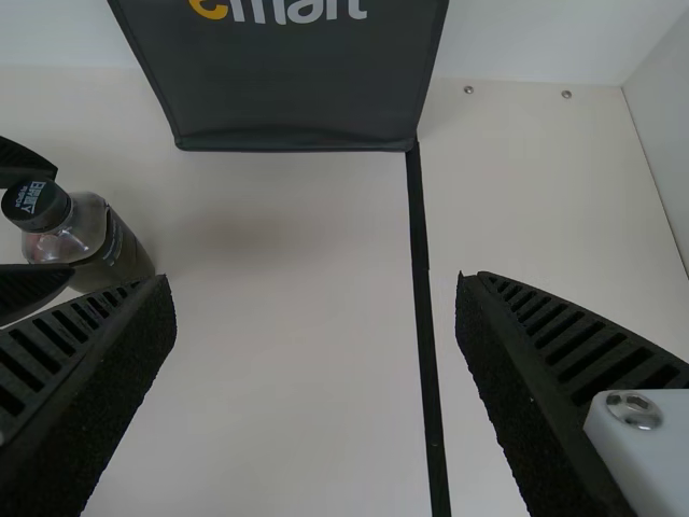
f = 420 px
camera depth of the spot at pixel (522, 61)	0.568 m
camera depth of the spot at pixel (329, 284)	0.457 m
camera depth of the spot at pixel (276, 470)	0.381 m
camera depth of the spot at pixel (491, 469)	0.390 m
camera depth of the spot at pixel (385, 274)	0.466 m
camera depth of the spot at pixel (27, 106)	0.541 m
